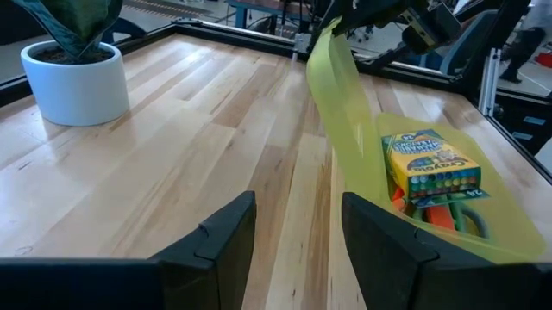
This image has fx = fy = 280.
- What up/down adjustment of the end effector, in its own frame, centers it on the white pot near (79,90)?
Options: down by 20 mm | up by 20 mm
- up by 20 mm
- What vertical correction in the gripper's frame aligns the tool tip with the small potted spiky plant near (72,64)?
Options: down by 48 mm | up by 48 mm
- up by 48 mm
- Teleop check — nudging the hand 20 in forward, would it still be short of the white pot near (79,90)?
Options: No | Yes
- No
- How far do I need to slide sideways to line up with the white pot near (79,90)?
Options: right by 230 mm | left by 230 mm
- left by 230 mm
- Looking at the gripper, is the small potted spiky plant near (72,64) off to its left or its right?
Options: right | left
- left
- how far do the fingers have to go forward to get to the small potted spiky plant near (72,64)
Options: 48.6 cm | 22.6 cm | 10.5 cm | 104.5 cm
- 22.6 cm
